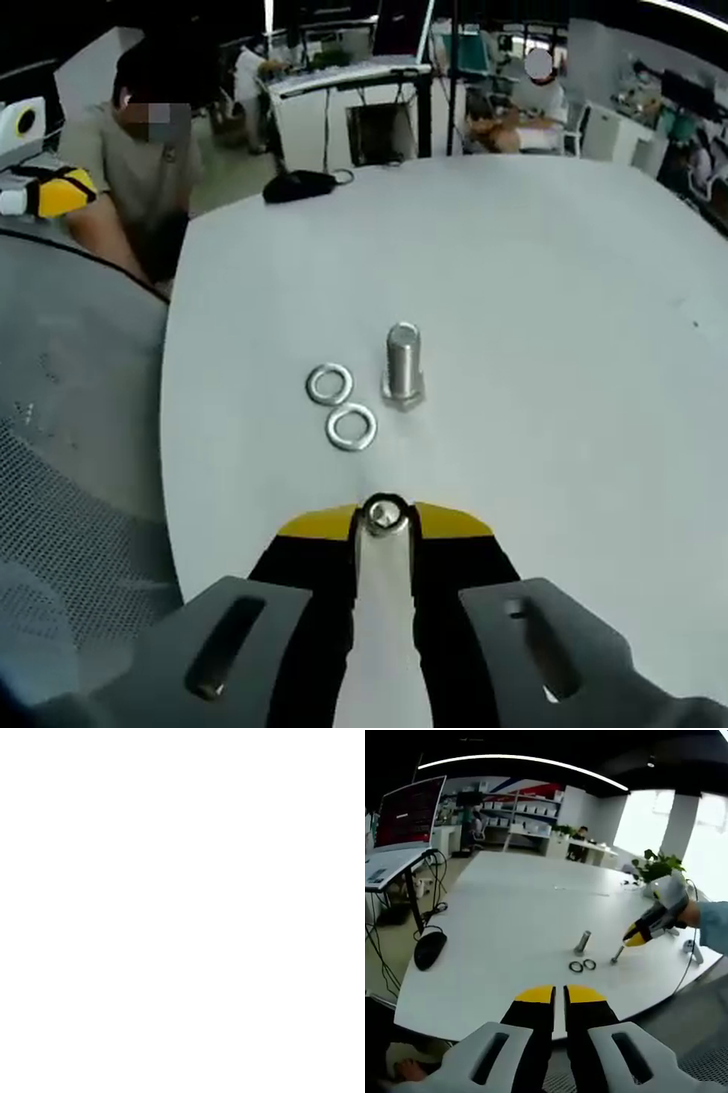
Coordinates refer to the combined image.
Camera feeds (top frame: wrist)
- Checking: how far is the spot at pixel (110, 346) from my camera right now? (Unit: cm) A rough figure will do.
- around 23 cm
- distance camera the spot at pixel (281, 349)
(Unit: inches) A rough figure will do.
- around 11 in
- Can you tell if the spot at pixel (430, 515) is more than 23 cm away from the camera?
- nope
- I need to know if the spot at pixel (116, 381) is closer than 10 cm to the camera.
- nope
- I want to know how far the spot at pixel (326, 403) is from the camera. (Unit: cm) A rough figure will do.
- around 23 cm
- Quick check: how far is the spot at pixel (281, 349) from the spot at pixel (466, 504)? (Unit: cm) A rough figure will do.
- around 19 cm
